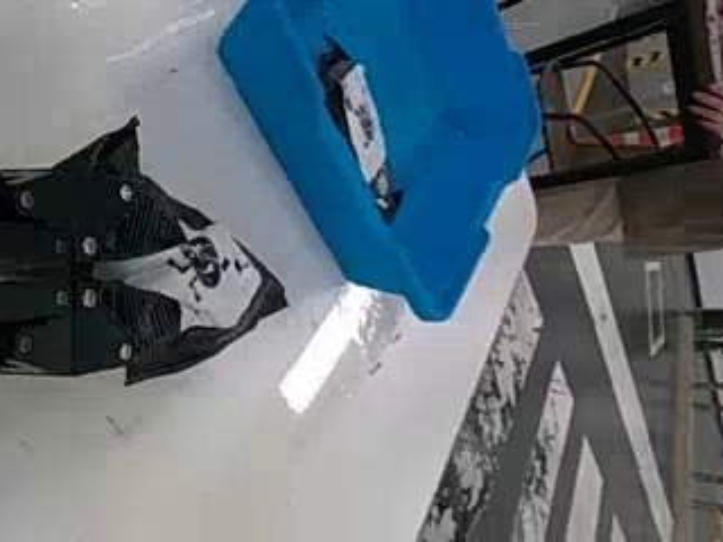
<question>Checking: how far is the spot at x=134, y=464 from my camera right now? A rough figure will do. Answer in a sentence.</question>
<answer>Looking through the camera, the spot at x=134, y=464 is about 9 in away.</answer>
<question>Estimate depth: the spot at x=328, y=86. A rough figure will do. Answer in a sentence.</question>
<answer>The spot at x=328, y=86 has a depth from the camera of 12 in.</answer>
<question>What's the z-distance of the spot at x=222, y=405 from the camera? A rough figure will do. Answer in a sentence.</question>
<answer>Seen from the camera, the spot at x=222, y=405 lies at a depth of 11 in.</answer>
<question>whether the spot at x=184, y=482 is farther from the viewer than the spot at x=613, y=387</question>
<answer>no</answer>
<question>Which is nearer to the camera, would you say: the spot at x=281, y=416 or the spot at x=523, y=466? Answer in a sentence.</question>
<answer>Checking the spot at x=281, y=416 against the spot at x=523, y=466, the one with less depth is the spot at x=281, y=416.</answer>
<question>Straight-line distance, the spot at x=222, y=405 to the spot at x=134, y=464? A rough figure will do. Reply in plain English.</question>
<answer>Straight-line distance, the spot at x=222, y=405 to the spot at x=134, y=464: 2 in.</answer>
